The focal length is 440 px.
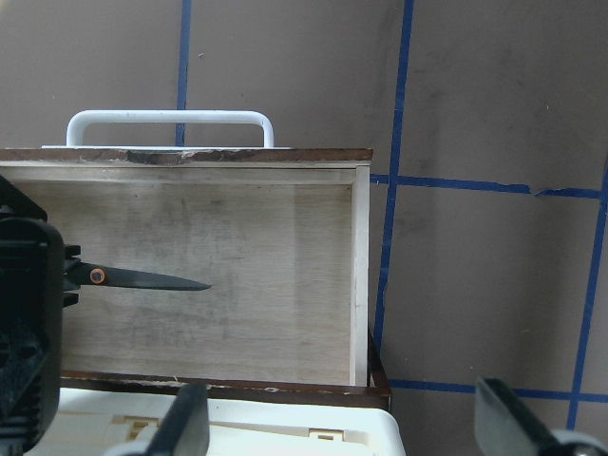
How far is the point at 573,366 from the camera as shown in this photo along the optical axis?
19.87 inches

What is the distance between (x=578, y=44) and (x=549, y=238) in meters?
0.210

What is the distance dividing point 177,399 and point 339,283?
0.838 feet

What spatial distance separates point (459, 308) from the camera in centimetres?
50.2

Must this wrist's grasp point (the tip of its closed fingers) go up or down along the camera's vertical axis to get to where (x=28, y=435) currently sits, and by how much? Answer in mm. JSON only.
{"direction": "down", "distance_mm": 34}

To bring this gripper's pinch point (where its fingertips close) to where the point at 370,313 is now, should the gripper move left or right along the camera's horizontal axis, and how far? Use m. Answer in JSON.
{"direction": "right", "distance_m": 0.062}

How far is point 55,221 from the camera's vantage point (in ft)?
1.271

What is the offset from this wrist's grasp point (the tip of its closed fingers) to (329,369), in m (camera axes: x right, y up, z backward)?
(0.008, -0.063, -0.223)

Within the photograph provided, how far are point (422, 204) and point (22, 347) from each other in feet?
1.338

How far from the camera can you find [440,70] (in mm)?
475

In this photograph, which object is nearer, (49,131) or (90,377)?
(90,377)

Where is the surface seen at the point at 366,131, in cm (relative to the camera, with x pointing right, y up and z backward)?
(6.7, 10.8, -48.5)

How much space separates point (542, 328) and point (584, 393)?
3.71 inches

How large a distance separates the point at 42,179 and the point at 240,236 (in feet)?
0.545

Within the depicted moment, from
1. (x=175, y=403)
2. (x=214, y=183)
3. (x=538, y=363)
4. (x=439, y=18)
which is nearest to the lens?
(x=175, y=403)

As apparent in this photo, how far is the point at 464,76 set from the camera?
0.475 meters

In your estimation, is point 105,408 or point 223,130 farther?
point 223,130

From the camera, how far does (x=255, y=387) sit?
1.007 feet

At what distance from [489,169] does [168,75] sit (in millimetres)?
368

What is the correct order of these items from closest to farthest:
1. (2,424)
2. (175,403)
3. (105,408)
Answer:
(175,403) → (2,424) → (105,408)

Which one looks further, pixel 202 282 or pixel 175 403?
pixel 202 282

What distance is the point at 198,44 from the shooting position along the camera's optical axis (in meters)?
0.481

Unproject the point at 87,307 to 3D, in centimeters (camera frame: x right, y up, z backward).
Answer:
(-19.1, -6.8, -38.8)

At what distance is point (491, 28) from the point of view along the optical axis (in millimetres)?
469

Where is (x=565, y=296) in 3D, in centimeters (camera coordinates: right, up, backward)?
(29.4, -7.6, -49.7)

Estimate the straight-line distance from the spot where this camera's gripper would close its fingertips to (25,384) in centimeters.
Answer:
12.2

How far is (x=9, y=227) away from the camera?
18.6 centimetres
